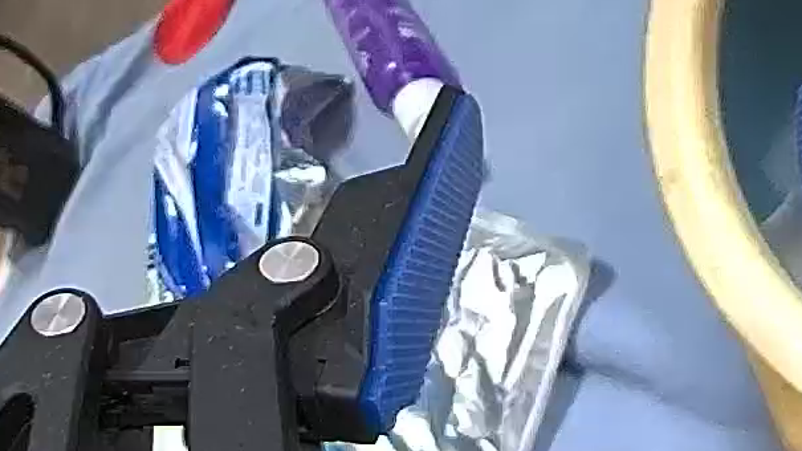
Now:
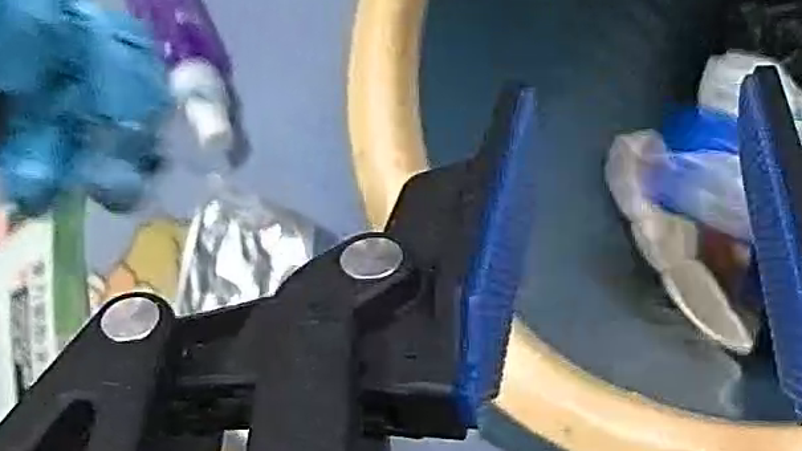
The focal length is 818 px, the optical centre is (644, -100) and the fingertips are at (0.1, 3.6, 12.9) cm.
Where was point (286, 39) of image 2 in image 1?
[538, 56]
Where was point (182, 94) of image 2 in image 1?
[410, 114]
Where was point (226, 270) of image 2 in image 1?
[475, 301]
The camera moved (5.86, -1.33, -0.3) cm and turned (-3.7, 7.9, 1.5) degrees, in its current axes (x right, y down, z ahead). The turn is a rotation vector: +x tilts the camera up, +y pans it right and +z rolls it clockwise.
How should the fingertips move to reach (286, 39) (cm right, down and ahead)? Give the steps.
Match in image 1: (538, 56)
Lens distortion: too large to triangulate
Estimated depth ≈ 29.2 cm
Right of the camera ≈ -13.8 cm
Down from the camera ≈ 5.4 cm
From the fingertips = (right, down, depth) - fingertips = (-13.8, 5.4, 29.2) - (0.1, 3.6, 12.9) = (-13.9, 1.8, 16.3) cm
Would closing now pinch that exact spot? no
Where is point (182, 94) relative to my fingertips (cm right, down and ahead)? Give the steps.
Match in image 1: (410, 114)
Lens distortion: too large to triangulate
Estimated depth ≈ 27.1 cm
Right of the camera ≈ -17.7 cm
Down from the camera ≈ 7.4 cm
From the fingertips = (right, down, depth) - fingertips = (-17.7, 7.4, 27.1) - (0.1, 3.6, 12.9) = (-17.8, 3.8, 14.2) cm
Would closing now pinch that exact spot? no
